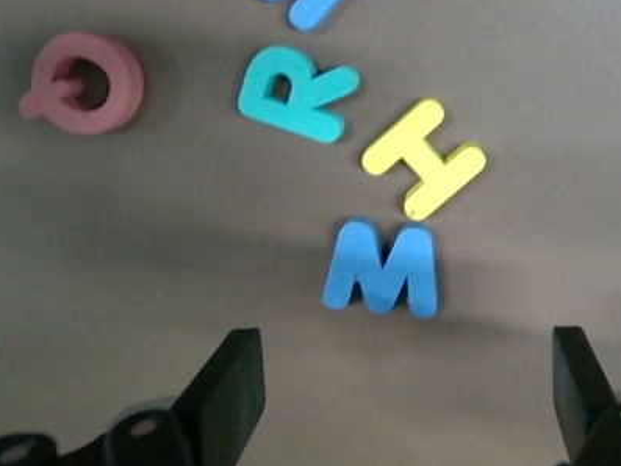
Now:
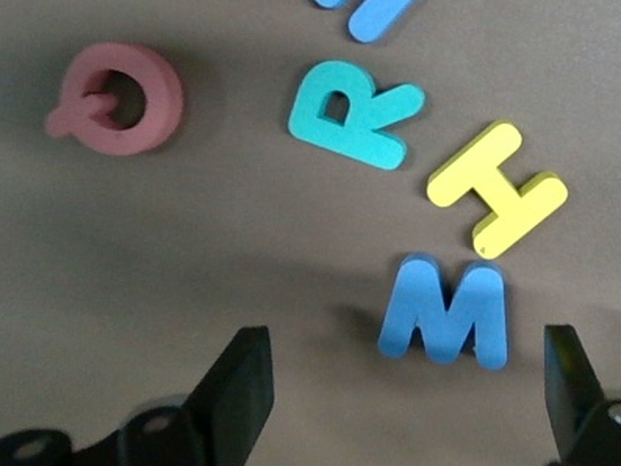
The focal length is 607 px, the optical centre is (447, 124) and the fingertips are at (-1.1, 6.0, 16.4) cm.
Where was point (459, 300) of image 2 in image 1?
[394, 258]
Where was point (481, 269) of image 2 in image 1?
[412, 230]
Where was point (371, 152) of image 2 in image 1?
[313, 127]
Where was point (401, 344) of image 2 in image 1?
[343, 297]
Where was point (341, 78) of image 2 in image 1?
[284, 62]
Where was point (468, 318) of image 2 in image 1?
[402, 273]
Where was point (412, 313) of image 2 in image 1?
[352, 270]
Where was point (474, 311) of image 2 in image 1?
[407, 268]
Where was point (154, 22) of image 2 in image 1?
[115, 14]
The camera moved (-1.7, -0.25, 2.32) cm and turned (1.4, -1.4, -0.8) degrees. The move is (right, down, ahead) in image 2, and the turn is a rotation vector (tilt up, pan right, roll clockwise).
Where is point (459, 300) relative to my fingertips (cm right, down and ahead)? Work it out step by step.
Match in image 1: (394, 258)
Lens distortion: small
Without the rotation = (394, 258) rotated by (-1.4, 1.4, 0.8) degrees = (407, 273)
Parallax in x = 407 − 459 = -52 px
Pixels from centre = 407 − 447 = -40 px
Depth = (focal length × move right − pixels from centre × move ahead) / parallax = (607 × (-1.7) − (-40) × 2.32) / (-52) = (-1031.9 − (-92.8)) / (-52) = -939.1 / (-52) = 18.1 cm
Right of the camera = (x − centre x) × depth / focal length = (459 − 447) × 18.1 / 607 = 0.4 cm
Down from the camera = (y − centre y) × depth / focal length = (300 − 124) × 18.1 / 607 = 5.2 cm
Offset = (right, down, depth) − fingertips = (0.4, 5.2, 18.1) − (-1.1, 6.0, 16.4) = (1.5, -0.8, 1.7) cm
Between the fingers? no
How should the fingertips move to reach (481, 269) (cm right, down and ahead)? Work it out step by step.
Match in image 1: (412, 230)
Lens distortion: small
Without the rotation = (412, 230) rotated by (-1.4, 1.4, 0.8) degrees = (425, 245)
Parallax in x = 425 − 481 = -56 px
Pixels from centre = 425 − 447 = -22 px
Depth = (focal length × move right − pixels from centre × move ahead) / parallax = (607 × (-1.7) − (-22) × 2.32) / (-56) = (-1031.9 − (-51.04)) / (-56) = -980.86 / (-56) = 17.5 cm
Right of the camera = (x − centre x) × depth / focal length = (481 − 447) × 17.5 / 607 = 1.0 cm
Down from the camera = (y − centre y) × depth / focal length = (269 − 124) × 17.5 / 607 = 4.2 cm
Offset = (right, down, depth) − fingertips = (1.0, 4.2, 17.5) − (-1.1, 6.0, 16.4) = (2.1, -1.8, 1.1) cm
Between the fingers? maybe
